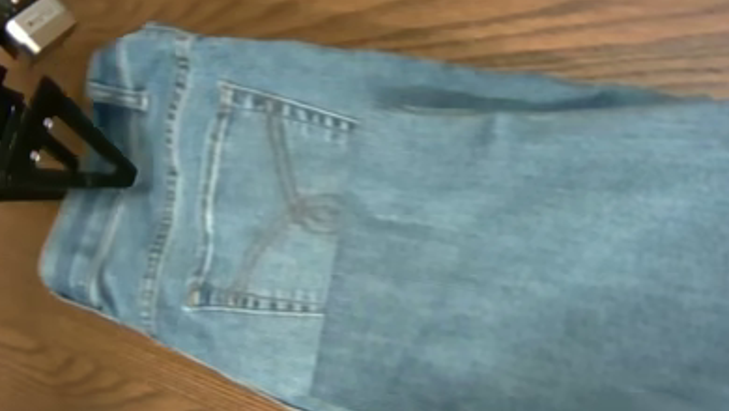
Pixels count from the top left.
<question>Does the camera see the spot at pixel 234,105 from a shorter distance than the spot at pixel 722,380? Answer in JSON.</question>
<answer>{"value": false}</answer>
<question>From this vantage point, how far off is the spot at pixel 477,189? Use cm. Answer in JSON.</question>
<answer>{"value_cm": 32.0}</answer>
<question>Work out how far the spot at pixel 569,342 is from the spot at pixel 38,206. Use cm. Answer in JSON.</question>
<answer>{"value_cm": 43.4}</answer>
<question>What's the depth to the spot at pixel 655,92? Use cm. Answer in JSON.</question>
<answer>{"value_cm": 30.2}</answer>
